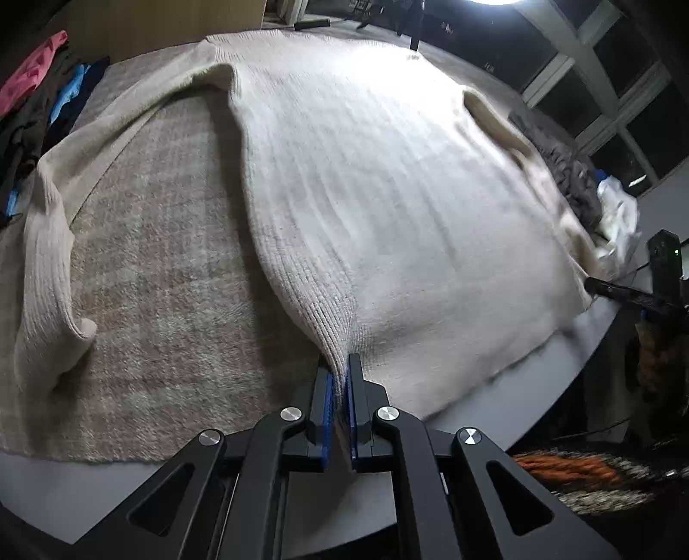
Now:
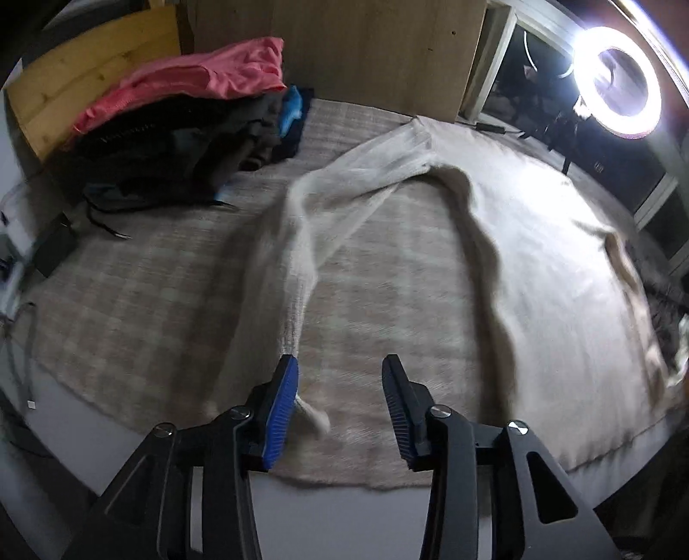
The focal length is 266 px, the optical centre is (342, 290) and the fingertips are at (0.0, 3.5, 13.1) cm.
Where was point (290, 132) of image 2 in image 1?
[59, 117]
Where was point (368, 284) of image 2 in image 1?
[100, 232]
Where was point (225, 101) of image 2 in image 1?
out of view
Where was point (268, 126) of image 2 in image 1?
[33, 124]
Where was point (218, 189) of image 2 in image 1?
[5, 207]
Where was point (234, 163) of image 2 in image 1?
[11, 175]
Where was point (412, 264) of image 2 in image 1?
[149, 188]
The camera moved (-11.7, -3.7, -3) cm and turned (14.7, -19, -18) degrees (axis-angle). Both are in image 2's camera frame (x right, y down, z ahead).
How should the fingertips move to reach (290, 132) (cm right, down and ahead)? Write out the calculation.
Same point in image 1: (59, 117)
Lens distortion: too large to triangulate
Estimated depth: about 26.4 cm
Right of the camera: about -6.0 cm
Down from the camera: about -18.2 cm
Offset = (right, down, depth) - fingertips = (-6.0, -18.2, 26.4) - (0.0, 3.5, 13.1) = (-6.0, -21.7, 13.3) cm
Between the fingers? no
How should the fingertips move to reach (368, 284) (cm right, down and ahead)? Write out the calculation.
Same point in image 1: (100, 232)
Lens distortion: too large to triangulate
Estimated depth: about 20.3 cm
Right of the camera = (x - centre x) * depth / focal length = (368 - 342) * 20.3 / 266 = 2.0 cm
Down from the camera = (y - centre y) * depth / focal length = (284 - 290) * 20.3 / 266 = -0.5 cm
Offset = (right, down, depth) - fingertips = (2.0, -0.5, 20.3) - (0.0, 3.5, 13.1) = (2.0, -4.0, 7.2) cm
Between the fingers? no
